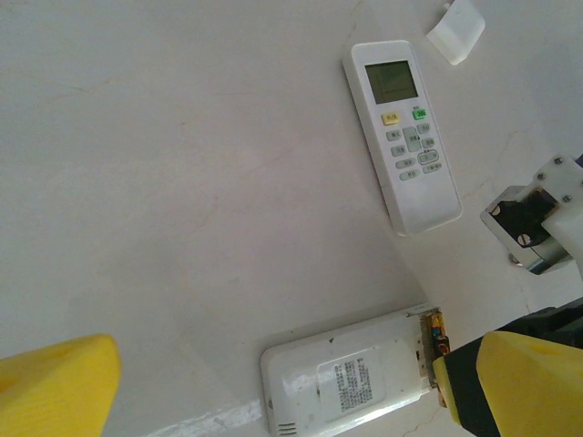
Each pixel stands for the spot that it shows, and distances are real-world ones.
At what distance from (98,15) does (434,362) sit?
0.265 m

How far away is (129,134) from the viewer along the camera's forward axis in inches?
7.31

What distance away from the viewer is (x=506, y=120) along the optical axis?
301 millimetres

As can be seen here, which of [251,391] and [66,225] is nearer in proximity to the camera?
[66,225]

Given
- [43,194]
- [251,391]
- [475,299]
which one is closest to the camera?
[43,194]

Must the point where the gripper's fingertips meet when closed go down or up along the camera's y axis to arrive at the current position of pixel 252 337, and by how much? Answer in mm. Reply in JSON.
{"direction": "down", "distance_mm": 31}

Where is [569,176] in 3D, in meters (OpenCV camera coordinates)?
(0.123, -0.018, 0.157)

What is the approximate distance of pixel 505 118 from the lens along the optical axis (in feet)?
0.986

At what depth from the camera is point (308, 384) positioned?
7.47 inches

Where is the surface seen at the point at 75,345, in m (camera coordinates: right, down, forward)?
(-0.051, 0.030, 0.083)

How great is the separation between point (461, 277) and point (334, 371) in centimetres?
12.7

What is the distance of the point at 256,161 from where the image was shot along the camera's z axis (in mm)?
211

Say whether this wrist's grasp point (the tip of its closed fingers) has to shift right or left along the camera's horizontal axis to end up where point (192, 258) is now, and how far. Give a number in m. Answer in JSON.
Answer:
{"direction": "left", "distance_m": 0.055}

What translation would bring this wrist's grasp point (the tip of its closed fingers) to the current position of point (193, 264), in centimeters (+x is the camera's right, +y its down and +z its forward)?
(-5.4, -1.0, 9.7)

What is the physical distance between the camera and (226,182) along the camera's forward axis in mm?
202

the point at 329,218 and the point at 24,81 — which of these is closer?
the point at 24,81

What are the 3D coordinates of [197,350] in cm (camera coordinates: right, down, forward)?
(-5.0, 6.9, 18.6)

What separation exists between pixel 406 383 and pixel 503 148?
0.678 feet

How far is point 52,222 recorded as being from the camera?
168 millimetres

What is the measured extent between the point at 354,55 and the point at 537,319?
17.9 cm

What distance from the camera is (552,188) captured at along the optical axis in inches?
6.32

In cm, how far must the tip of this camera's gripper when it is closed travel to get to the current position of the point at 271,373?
10.6

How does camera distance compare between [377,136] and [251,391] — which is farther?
[377,136]

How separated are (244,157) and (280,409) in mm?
138

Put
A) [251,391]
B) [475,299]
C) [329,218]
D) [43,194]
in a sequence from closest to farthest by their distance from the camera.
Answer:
[43,194] → [251,391] → [329,218] → [475,299]

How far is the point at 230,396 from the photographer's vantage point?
190mm

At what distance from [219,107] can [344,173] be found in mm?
88
